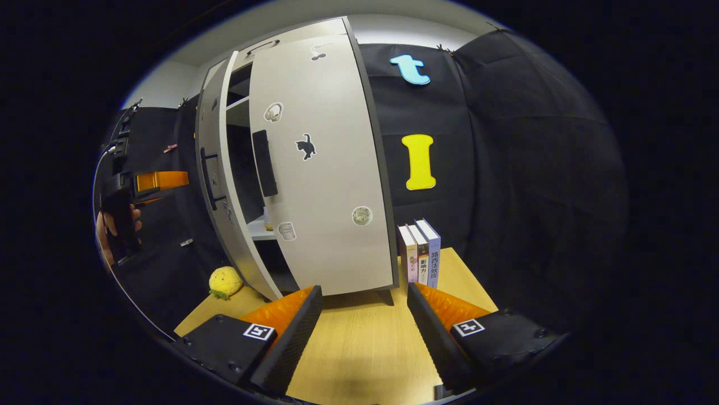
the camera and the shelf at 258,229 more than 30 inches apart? nope
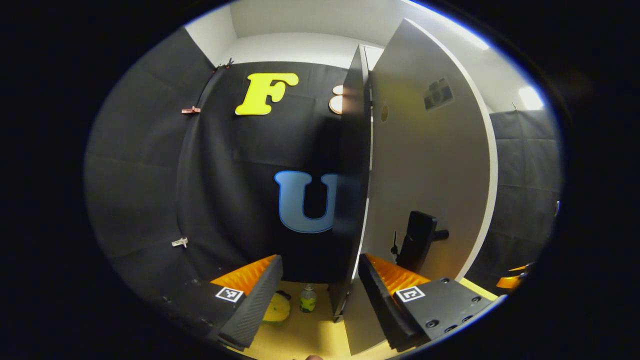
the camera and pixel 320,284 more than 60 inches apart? nope
